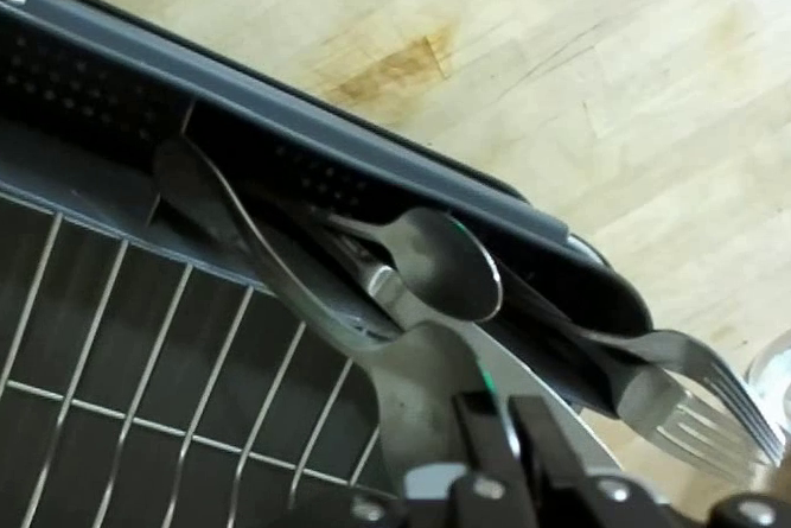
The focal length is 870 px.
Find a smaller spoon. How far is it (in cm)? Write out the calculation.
Pixel: (446, 264)
Opposite edges: (397, 272), (445, 213)
Size in the image = √((445 − 397)² + (272 − 213)²) = 76 px
Physical size ≈ 2.6 cm
Depth = focal length × physical size / size in the image = 870 × 2.6 / 76 = 29.8 cm
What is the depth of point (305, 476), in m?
0.456
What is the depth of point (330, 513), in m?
0.119
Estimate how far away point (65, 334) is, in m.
0.405
